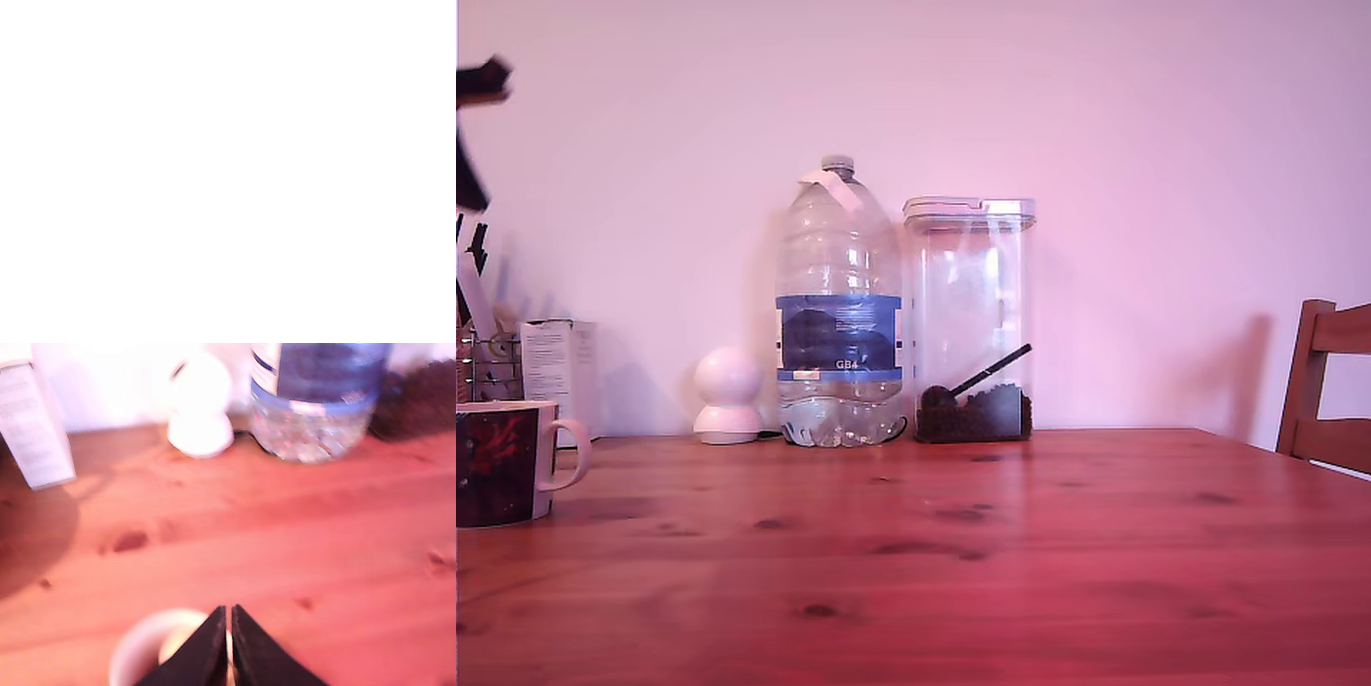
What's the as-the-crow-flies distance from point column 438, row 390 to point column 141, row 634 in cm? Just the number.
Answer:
46.3
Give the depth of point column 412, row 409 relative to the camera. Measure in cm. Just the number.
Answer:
51.5
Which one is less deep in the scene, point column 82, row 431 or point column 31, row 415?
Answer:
point column 31, row 415
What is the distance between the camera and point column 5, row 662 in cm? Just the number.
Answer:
33.2
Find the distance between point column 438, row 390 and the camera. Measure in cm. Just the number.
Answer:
51.9
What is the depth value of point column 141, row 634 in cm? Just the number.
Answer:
27.4
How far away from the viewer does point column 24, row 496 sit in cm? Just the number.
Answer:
46.8
